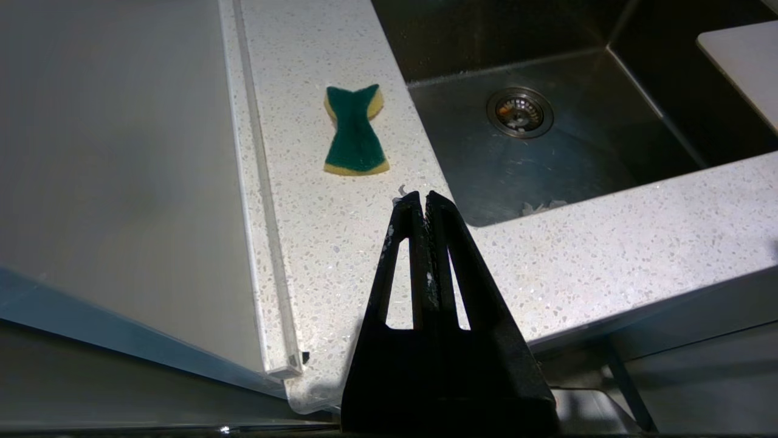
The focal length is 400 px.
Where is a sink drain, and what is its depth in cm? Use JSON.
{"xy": [519, 113], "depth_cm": 64.8}
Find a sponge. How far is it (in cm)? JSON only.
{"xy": [355, 157], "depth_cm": 35.3}
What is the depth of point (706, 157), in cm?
59.8
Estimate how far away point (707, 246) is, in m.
0.318
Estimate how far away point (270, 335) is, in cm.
28.1
